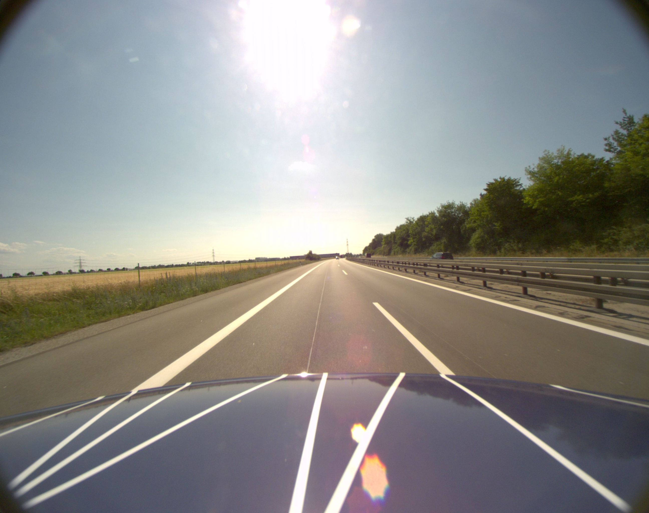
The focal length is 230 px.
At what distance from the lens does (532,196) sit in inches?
1039

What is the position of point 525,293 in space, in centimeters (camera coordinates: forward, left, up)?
(842, -739, -126)

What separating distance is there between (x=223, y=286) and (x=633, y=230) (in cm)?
3113

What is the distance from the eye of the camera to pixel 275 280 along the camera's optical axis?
17026 mm

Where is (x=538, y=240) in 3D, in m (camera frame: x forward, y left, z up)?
(26.46, -24.72, 2.17)

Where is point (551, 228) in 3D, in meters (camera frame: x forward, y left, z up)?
(26.26, -26.06, 3.52)

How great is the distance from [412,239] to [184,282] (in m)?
64.3

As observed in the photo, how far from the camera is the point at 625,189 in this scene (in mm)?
19779

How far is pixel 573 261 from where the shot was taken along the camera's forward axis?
720 inches

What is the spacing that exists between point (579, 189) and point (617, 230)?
6.11 m

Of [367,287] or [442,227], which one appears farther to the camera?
[442,227]

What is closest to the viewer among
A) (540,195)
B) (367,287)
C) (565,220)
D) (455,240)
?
(367,287)

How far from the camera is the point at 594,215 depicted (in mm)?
21881

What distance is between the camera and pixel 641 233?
1773 cm

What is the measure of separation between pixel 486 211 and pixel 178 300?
129ft

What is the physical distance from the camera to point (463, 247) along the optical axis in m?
43.0

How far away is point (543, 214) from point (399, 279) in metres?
24.7

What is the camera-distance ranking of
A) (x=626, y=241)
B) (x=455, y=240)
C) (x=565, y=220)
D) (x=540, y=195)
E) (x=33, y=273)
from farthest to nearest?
(x=455, y=240), (x=540, y=195), (x=565, y=220), (x=626, y=241), (x=33, y=273)

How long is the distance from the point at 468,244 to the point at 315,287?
39.4m

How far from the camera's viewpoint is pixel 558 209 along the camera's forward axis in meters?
24.2

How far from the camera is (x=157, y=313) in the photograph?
24.9 feet

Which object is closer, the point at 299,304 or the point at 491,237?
the point at 299,304

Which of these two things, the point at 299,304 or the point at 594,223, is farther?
the point at 594,223
